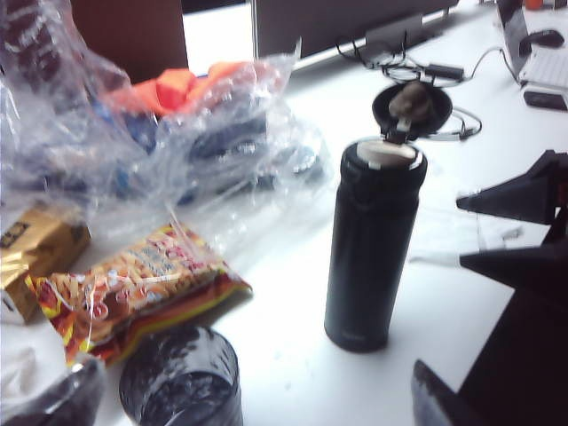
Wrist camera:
A string stretched from point 327,381 to point 417,312 would measure 13 centimetres.
The pale mouthpiece near 385,153 has a depth from the camera of 28 centimetres.
The camera's distance to point 112,162 comes out to 45 centimetres.
